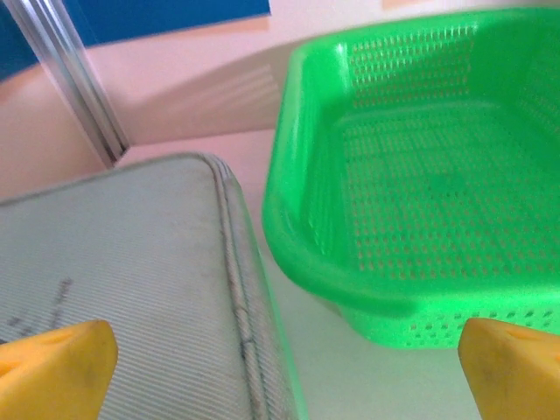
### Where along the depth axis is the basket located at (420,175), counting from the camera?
around 12.5in

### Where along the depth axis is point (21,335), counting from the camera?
around 5.8in

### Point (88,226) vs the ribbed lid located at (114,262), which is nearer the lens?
the ribbed lid located at (114,262)

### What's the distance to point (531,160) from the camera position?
around 12.0in

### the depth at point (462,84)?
around 15.7in

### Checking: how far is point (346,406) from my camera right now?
around 7.2in

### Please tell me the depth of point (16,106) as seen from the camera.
around 15.1in

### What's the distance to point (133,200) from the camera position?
around 8.2in

